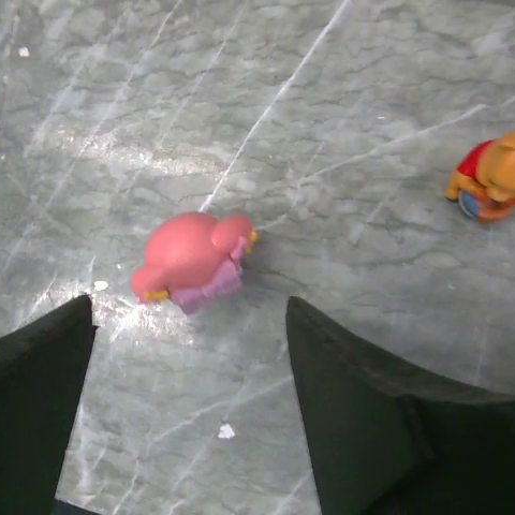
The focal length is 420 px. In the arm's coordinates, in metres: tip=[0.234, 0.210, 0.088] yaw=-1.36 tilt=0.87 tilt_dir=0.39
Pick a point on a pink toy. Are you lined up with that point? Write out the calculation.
Pink toy: at (193, 251)
Going straight down, the gripper lands at: (206, 297)
Gap right in the image ≈ -0.004 m
Gap up in the image ≈ 0.019 m
Image right, in the arm's axes = (cos(yaw), sin(yaw)) = (cos(-1.36), sin(-1.36)) = (0.209, -0.978)
Image up, in the arm's axes = (-sin(yaw), cos(yaw)) = (0.978, 0.209)
Move = gap right * image right + gap up * image up = -0.004 * (0.209, -0.978) + 0.019 * (0.978, 0.209) = (0.018, 0.008) m
Target = tip + move = (0.234, 0.210) + (0.018, 0.008) = (0.252, 0.218) m
Distance to move = sqrt(0.018^2 + 0.008^2) = 0.01970 m
Lined up (within 0.02 m)? 0.01970 < 0.02, so yes
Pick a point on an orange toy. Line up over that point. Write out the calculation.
Orange toy: at (494, 181)
Going straight down, the gripper lands at: (206, 297)
Gap right in the image ≈ 0.113 m
Gap up in the image ≈ 0.046 m
Image right, in the arm's axes = (cos(yaw), sin(yaw)) = (cos(-1.36), sin(-1.36)) = (0.209, -0.978)
Image up, in the arm's axes = (-sin(yaw), cos(yaw)) = (0.978, 0.209)
Move = gap right * image right + gap up * image up = 0.113 * (0.209, -0.978) + 0.046 * (0.978, 0.209) = (0.069, -0.101) m
Target = tip + move = (0.234, 0.210) + (0.069, -0.101) = (0.303, 0.109) m
Distance to move = sqrt(0.069^2 + (-0.101)^2) = 0.122 m
Lined up to begin with (within 0.02 m)? 0.122 >= 0.02, so no
